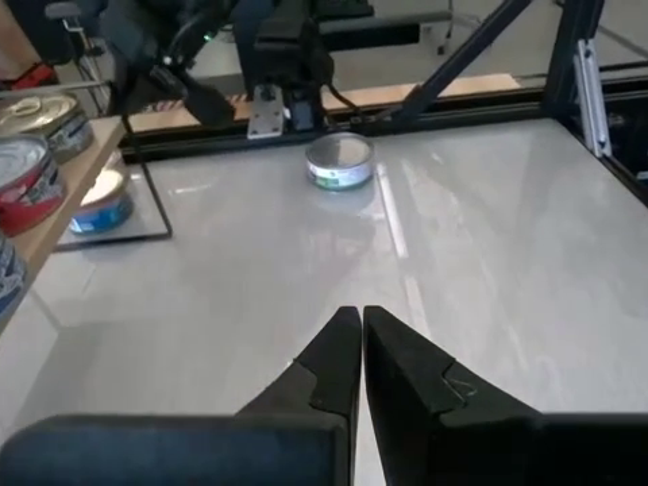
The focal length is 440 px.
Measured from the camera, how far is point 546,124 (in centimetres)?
61.7

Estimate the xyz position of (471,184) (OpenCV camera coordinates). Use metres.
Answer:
(0.177, -0.070, 0.525)

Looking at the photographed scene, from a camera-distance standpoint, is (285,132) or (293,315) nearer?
(293,315)

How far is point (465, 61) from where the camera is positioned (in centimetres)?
57.1

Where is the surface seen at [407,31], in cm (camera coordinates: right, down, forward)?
(16.9, -43.0, 89.3)

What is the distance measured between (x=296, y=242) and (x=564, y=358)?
0.893 feet

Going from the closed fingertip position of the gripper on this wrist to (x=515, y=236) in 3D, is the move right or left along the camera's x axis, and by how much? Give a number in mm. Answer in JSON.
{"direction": "right", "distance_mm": 187}

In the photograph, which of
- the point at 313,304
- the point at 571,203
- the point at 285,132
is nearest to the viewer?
the point at 313,304

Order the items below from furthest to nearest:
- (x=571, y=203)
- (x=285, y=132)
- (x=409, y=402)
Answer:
(x=285, y=132)
(x=571, y=203)
(x=409, y=402)

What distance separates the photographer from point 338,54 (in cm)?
91.4

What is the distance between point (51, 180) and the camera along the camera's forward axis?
0.289 m

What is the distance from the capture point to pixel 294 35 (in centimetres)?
52.6

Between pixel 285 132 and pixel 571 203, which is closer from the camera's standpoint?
pixel 571 203

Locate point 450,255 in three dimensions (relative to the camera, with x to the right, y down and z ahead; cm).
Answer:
(12.6, 1.3, 43.9)

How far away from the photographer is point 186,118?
0.716 metres

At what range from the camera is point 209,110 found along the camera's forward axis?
42.7 cm

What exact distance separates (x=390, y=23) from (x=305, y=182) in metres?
0.504

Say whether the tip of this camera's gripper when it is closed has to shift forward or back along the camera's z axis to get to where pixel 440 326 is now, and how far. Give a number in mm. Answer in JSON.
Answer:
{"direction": "forward", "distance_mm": 266}

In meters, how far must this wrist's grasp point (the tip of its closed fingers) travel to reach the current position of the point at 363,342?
0.019

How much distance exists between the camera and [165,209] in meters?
0.543

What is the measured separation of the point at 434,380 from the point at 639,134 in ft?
2.468

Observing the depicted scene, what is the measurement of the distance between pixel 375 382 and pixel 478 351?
29.4 cm

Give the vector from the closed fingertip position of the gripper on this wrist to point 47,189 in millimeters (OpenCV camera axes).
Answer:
(-190, -55, 174)

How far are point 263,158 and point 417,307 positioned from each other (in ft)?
1.074

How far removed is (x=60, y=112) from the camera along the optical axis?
33.7cm

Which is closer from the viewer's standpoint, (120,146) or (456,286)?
(456,286)

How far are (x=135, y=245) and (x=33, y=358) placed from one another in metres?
0.157
